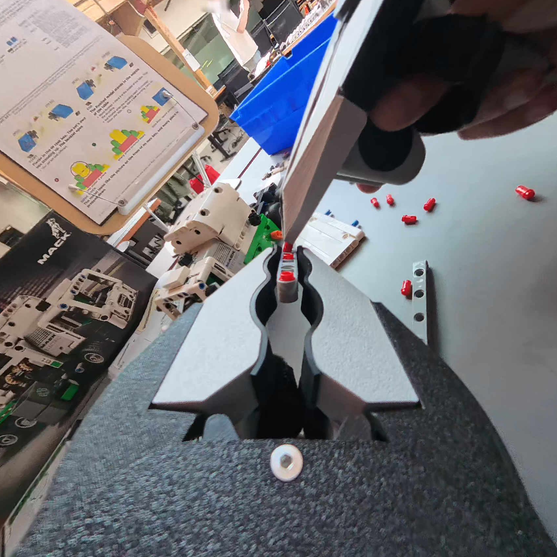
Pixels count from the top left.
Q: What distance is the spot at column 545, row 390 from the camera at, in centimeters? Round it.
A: 10 centimeters.
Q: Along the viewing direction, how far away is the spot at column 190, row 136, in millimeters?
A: 485 millimeters.
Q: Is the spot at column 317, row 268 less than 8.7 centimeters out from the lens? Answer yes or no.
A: No.
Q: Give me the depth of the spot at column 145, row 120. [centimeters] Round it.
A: 49 centimeters.
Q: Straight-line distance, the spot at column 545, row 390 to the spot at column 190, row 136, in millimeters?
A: 553 millimeters.
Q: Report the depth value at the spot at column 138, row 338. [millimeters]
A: 415 millimeters.
